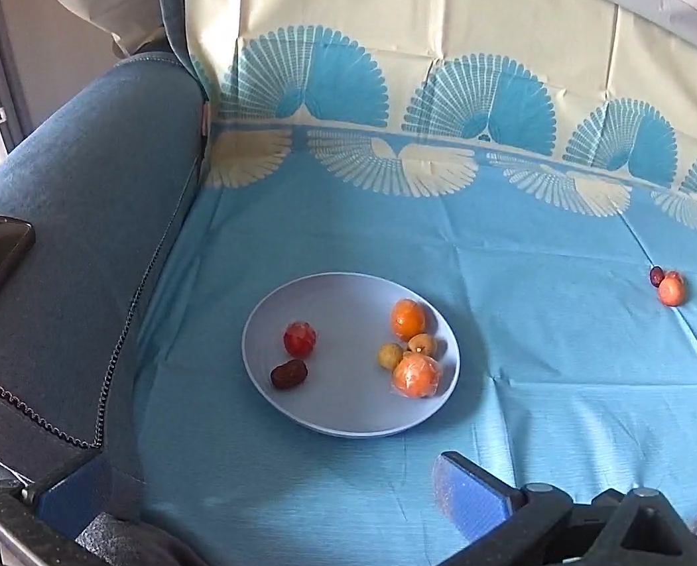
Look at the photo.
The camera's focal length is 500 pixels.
[request] Check whether point <236, 161> lies at a greater depth than point <629, 333>.
(A) No
(B) Yes
[reply] B
[request] What is the distance between point <567, 416> and point <236, 161>, measured point to point?
(A) 0.81 metres
(B) 0.56 metres
[reply] B
[request] Please tell me the depth of point <71, 216> as seen from the camera.
(A) 0.19 metres
(B) 0.36 metres
[reply] B
[request] is point <402, 406> closer than 0.55 metres to the camera
(A) No
(B) Yes
[reply] B
[request] What's the range from the camera to point <520, 285>?
(A) 0.31 metres
(B) 0.56 metres
[reply] B
[request] What's the distance to point <306, 371> from the camera position?
(A) 0.24 metres
(B) 0.42 metres
[reply] B
